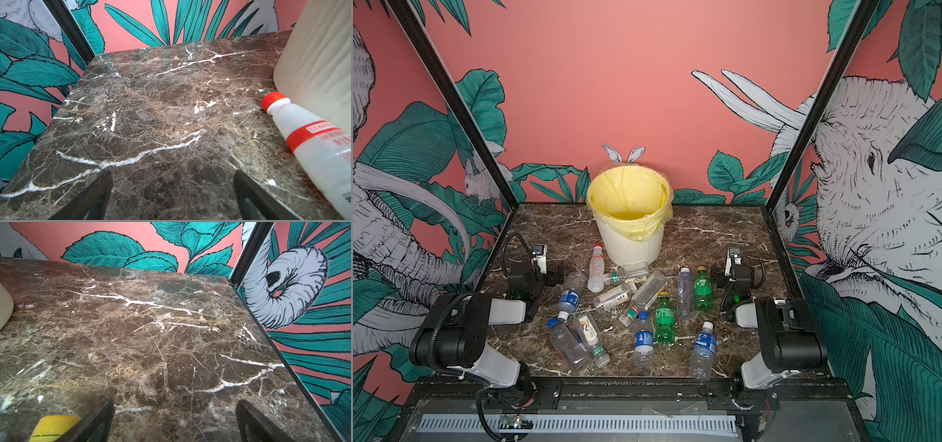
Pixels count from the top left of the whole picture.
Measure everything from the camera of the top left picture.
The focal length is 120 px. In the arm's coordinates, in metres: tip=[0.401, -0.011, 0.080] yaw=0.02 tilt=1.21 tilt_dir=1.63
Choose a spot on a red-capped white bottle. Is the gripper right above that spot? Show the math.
Red-capped white bottle: at (311, 152)
Going straight down, the gripper lands at: (179, 193)
Gap right in the image ~ 0.139 m
Gap up in the image ~ 0.024 m
Image right, in the arm's axes = (cos(yaw), sin(yaw)) = (cos(0.02), sin(0.02)) = (1.000, 0.020)
Image up, in the arm's axes = (-sin(yaw), cos(yaw)) = (-0.020, 1.000)
Move = gap right * image right + gap up * image up = 0.139 * (1.000, 0.020) + 0.024 * (-0.020, 1.000) = (0.139, 0.027) m
New position = tip + move = (0.401, -0.011) + (0.139, 0.027) = (0.540, 0.016) m
Length of the move = sqrt(0.139**2 + 0.027**2) = 0.142 m
Lined up (within 0.02 m)? 0.142 >= 0.02, so no
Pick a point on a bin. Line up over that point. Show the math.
Bin: at (313, 66)
Going straight down, the gripper lands at: (179, 193)
Gap right in the image ~ 0.180 m
Gap up in the image ~ 0.112 m
Image right, in the arm's axes = (cos(yaw), sin(yaw)) = (cos(0.02), sin(0.02)) = (1.000, 0.020)
Image up, in the arm's axes = (-sin(yaw), cos(yaw)) = (-0.020, 1.000)
Move = gap right * image right + gap up * image up = 0.180 * (1.000, 0.020) + 0.112 * (-0.020, 1.000) = (0.178, 0.116) m
New position = tip + move = (0.401, -0.011) + (0.178, 0.116) = (0.579, 0.105) m
Length of the move = sqrt(0.178**2 + 0.116**2) = 0.212 m
Lined up before moving (within 0.02 m)? 0.212 >= 0.02, so no
